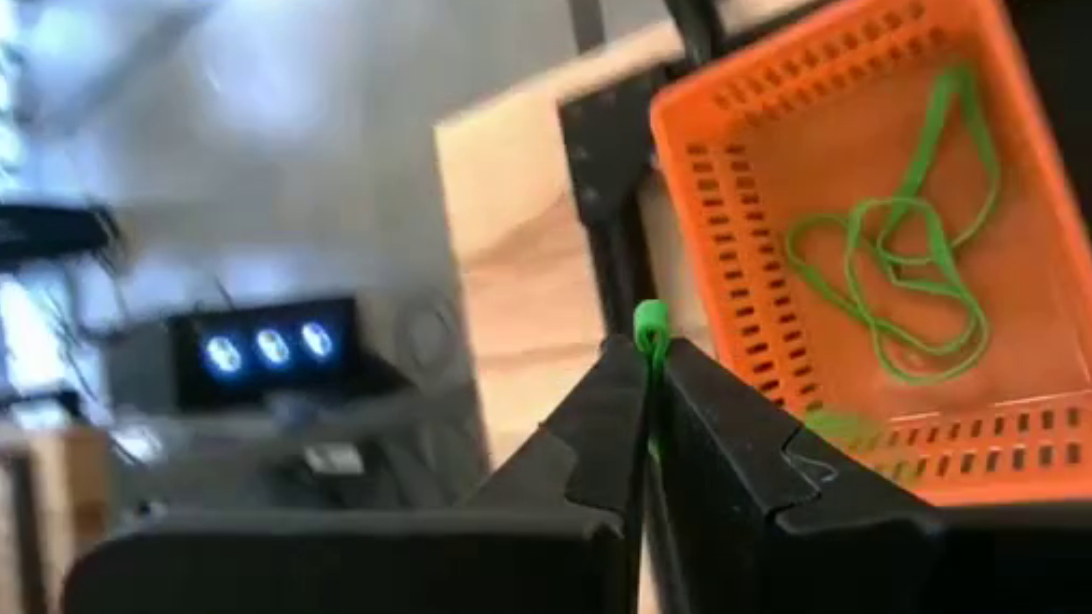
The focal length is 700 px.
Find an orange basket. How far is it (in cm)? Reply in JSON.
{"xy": [789, 123], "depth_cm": 28.7}
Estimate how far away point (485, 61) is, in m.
1.516
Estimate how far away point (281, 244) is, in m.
2.105
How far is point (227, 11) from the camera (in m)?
2.266
